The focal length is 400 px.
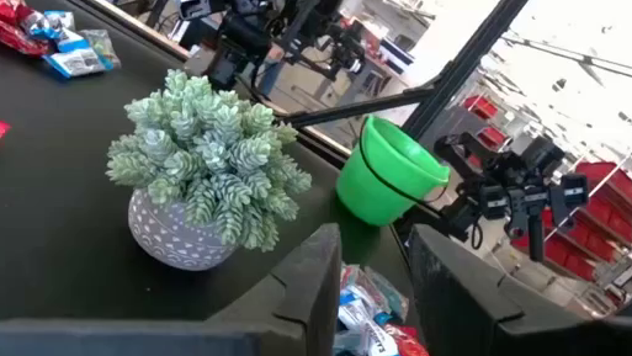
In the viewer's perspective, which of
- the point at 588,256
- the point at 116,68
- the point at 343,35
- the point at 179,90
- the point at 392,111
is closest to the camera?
the point at 179,90

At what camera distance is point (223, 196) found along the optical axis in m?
0.28

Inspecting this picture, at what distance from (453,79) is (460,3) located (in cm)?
303.3

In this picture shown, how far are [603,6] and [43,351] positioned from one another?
426.2cm

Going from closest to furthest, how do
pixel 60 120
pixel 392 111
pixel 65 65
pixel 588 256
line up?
1. pixel 60 120
2. pixel 65 65
3. pixel 392 111
4. pixel 588 256

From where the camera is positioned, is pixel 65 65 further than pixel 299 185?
Yes

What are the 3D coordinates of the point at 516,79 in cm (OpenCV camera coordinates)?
(197.7, -97.0, 377.8)

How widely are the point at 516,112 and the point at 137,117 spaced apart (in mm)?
4223

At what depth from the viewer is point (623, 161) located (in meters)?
3.59

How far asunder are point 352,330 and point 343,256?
0.14m

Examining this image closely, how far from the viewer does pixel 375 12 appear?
3.44m

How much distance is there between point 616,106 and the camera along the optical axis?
11.377 ft

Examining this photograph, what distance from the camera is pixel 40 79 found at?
44.4cm

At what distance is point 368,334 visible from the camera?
14.81 inches

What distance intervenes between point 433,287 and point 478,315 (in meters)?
0.02

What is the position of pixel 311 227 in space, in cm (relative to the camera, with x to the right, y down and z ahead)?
(-0.6, 6.4, 52.3)

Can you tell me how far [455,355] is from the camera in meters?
0.07

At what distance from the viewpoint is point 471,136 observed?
42.02 inches

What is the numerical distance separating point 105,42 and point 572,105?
163.24 inches

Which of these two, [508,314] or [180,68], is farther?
[180,68]

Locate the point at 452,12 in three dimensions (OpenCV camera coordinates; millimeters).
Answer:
(1177, -1421, 3336)

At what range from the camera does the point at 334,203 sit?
63.6cm

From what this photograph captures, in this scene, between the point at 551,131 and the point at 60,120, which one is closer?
the point at 60,120
